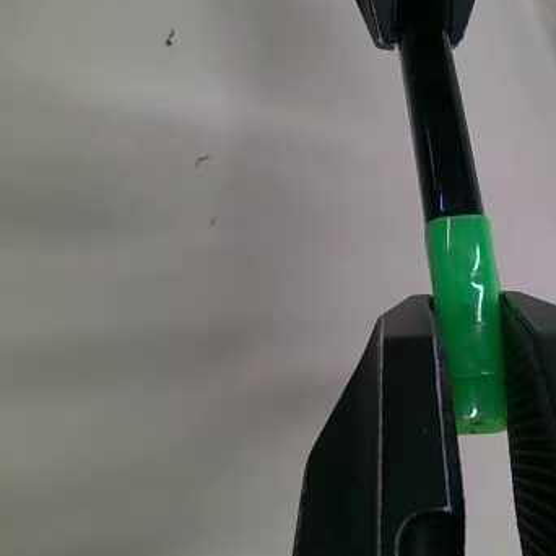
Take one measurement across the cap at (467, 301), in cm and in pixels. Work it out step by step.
Real size: about 3.3 cm
Endpoints: (456, 216), (484, 432)
Size in pixels = sqrt((484 - 456)^2 + (432 - 216)^2) = 218 px
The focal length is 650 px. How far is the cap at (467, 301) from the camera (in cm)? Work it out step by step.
Depth = focal length * real size / size in pixels = 650 * 3.3 / 218 = 9.8 cm
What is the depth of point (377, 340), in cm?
8.3
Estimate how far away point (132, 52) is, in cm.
20.0
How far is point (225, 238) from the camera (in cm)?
20.8
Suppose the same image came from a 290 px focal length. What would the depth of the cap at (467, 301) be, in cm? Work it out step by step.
Depth = focal length * real size / size in pixels = 290 * 3.3 / 218 = 4.4 cm
